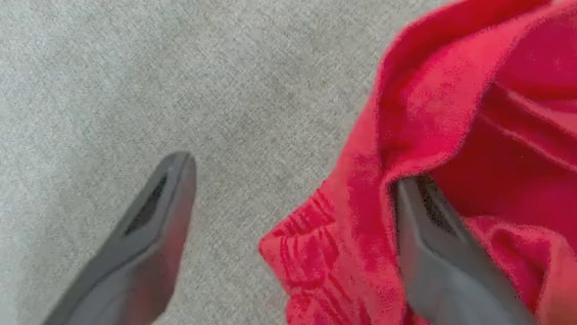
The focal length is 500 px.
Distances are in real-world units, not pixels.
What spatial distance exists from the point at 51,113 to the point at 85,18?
0.05 meters

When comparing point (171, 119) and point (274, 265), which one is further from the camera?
point (171, 119)

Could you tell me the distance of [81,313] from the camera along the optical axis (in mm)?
74

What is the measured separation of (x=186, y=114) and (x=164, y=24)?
0.05m

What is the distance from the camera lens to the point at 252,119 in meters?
0.18

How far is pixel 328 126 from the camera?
0.558ft

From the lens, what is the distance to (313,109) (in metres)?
0.17

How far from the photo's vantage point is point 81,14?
0.789 ft

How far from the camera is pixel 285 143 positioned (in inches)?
6.86

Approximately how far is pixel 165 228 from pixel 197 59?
124 millimetres

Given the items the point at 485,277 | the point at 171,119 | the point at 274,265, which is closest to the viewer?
the point at 485,277

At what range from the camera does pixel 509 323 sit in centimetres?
7.1

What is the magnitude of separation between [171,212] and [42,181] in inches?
5.84

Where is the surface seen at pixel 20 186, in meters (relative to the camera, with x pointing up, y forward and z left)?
(-0.010, 0.221, 0.116)

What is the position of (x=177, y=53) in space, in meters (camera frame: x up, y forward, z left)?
(0.045, 0.207, 0.046)

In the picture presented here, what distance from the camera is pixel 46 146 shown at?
0.727 ft

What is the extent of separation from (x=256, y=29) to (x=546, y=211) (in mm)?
121

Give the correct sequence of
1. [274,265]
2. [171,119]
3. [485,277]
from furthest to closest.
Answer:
1. [171,119]
2. [274,265]
3. [485,277]

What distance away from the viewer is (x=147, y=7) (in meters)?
0.22

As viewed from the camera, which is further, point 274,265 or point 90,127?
point 90,127

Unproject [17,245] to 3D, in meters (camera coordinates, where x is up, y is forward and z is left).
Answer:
(-0.034, 0.211, 0.111)

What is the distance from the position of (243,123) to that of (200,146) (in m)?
0.02
